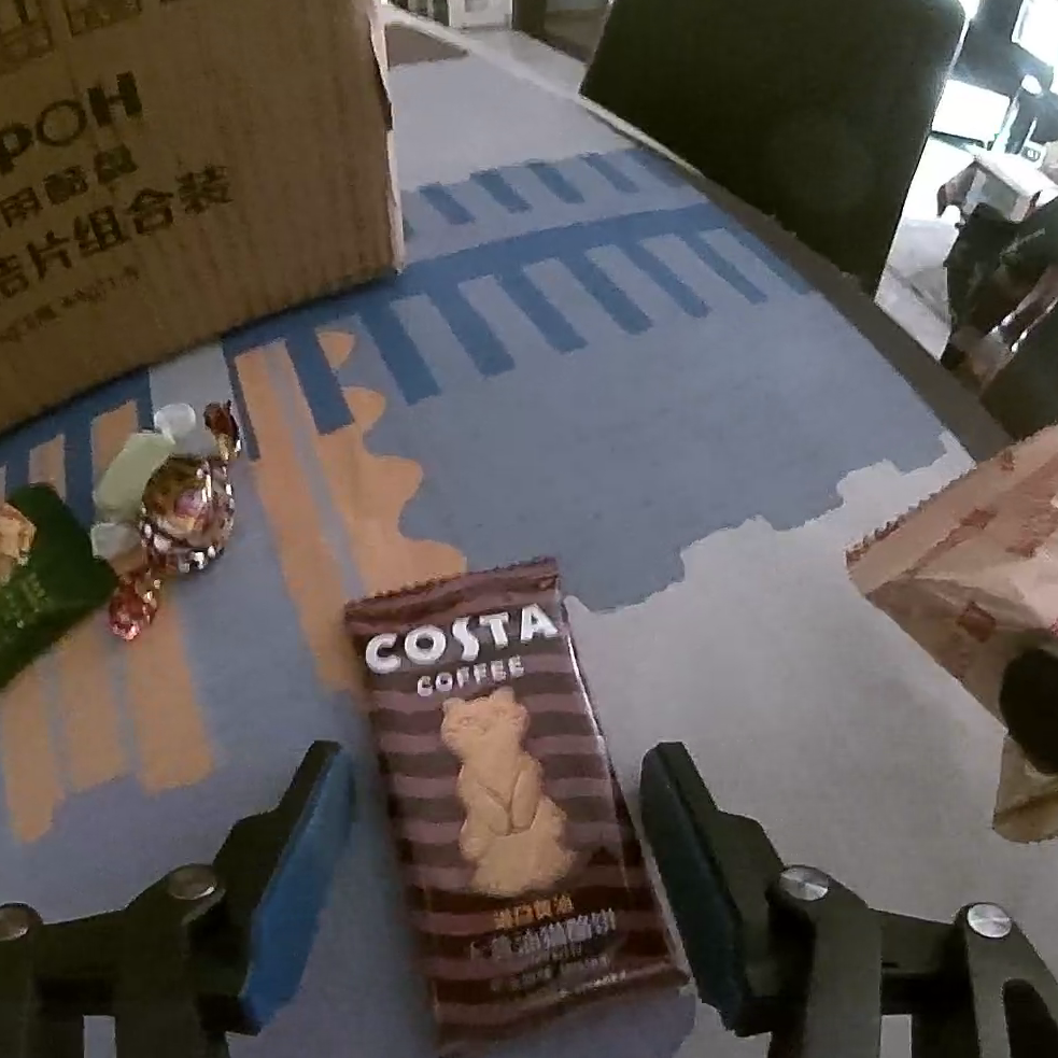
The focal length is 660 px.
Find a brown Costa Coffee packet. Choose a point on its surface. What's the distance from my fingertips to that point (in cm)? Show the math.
Where the fingertips would meet: pixel (494, 762), depth ≈ 13.1 cm
Brown Costa Coffee packet: pixel (518, 851), depth ≈ 10.8 cm
Ahead = object depth - fingertip depth = 10.8 - 13.1 = -2.3 cm
Right of the fingertips ≈ 0.4 cm
Down from the fingertips ≈ 1.0 cm
Straight-line distance = √(ahead² + right² + down²) = √((-2.3)² + 0.4² + 1.0²) = 2.5 cm
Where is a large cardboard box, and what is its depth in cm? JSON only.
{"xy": [100, 132], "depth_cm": 10.7}
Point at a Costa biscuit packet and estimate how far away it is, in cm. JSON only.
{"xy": [1009, 560], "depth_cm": 9.0}
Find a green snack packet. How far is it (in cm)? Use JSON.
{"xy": [22, 579], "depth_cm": 13.4}
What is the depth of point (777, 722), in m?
0.128
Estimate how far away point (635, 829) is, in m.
0.115
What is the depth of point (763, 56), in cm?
42.1
